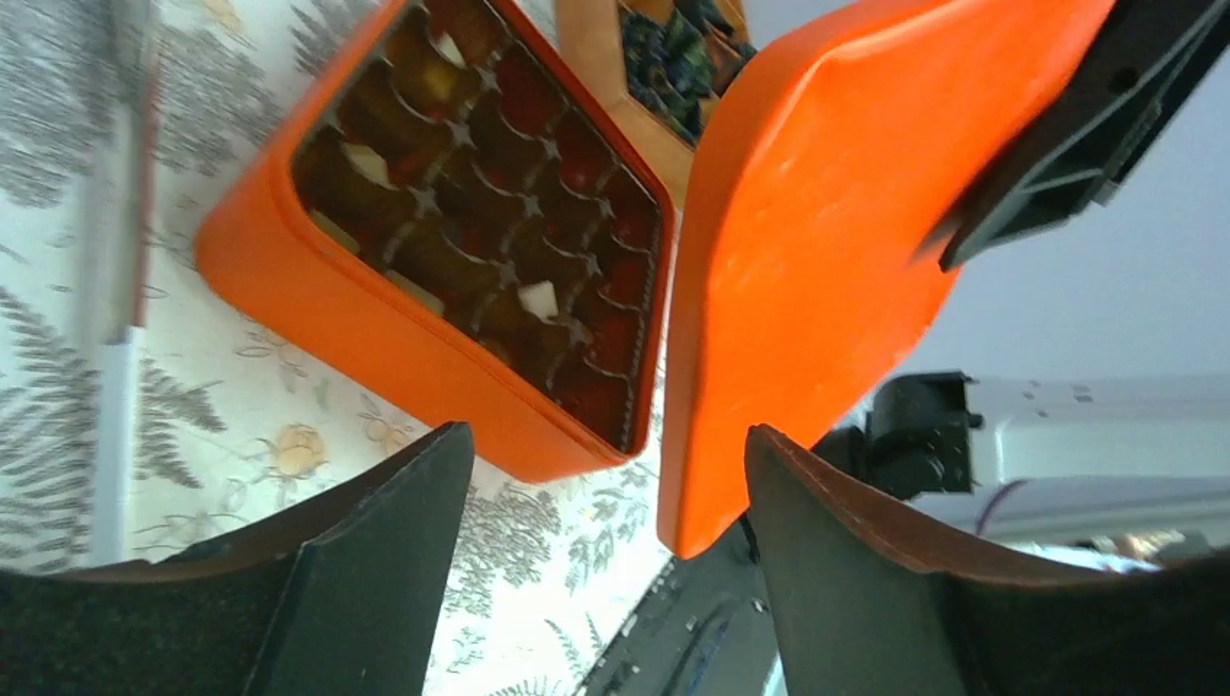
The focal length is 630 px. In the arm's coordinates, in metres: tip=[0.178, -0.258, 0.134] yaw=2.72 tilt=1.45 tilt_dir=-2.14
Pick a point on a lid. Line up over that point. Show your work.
Lid: pixel (878, 105)
Where the gripper would land: (330, 517)
Error right in the image ~ 0.001 m
Error up in the image ~ 0.060 m
Image right, in the arm's axes = (cos(yaw), sin(yaw)) = (cos(2.72), sin(2.72)) = (-0.912, 0.409)
Image up, in the arm's axes = (-sin(yaw), cos(yaw)) = (-0.409, -0.912)
Move = error right * image right + error up * image up = 0.001 * (-0.912, 0.409) + 0.060 * (-0.409, -0.912) = (-0.025, -0.054) m
New position = tip + move = (0.178, -0.258) + (-0.025, -0.054) = (0.153, -0.312) m
Distance to move = sqrt((-0.025)**2 + (-0.054)**2) = 0.060 m
Lined up before the move (within 0.02 m)? 0.060 >= 0.02, so no
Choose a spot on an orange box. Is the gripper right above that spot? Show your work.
Orange box: pixel (437, 235)
Where the gripper would land: (330, 517)
Error right in the image ~ -0.005 m (as if seen from straight overhead; perspective puts the point's pixel right of the landing spot)
Error up in the image ~ 0.102 m
Image right, in the arm's axes = (cos(yaw), sin(yaw)) = (cos(2.72), sin(2.72)) = (-0.912, 0.409)
Image up, in the arm's axes = (-sin(yaw), cos(yaw)) = (-0.409, -0.912)
Move = error right * image right + error up * image up = -0.005 * (-0.912, 0.409) + 0.102 * (-0.409, -0.912) = (-0.037, -0.095) m
New position = tip + move = (0.178, -0.258) + (-0.037, -0.095) = (0.141, -0.353) m
Distance to move = sqrt((-0.037)**2 + (-0.095)**2) = 0.102 m
Lined up (within 0.02 m)? 0.102 >= 0.02, so no
